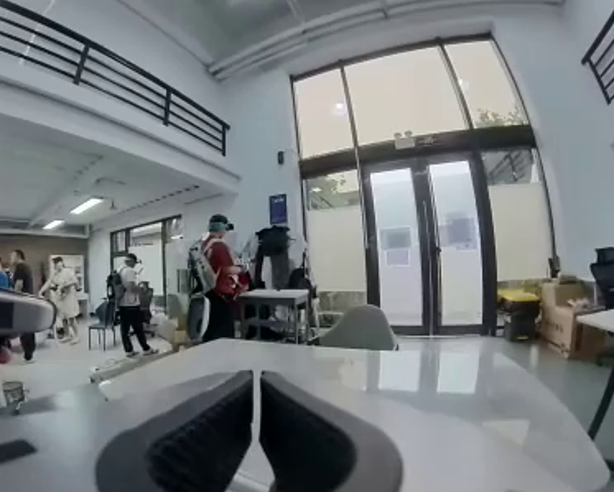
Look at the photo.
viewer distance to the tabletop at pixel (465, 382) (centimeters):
61
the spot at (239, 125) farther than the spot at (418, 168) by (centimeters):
74
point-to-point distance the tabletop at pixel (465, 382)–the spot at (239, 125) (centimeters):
478
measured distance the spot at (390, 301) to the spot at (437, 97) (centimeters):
314
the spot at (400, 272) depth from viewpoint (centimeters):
352
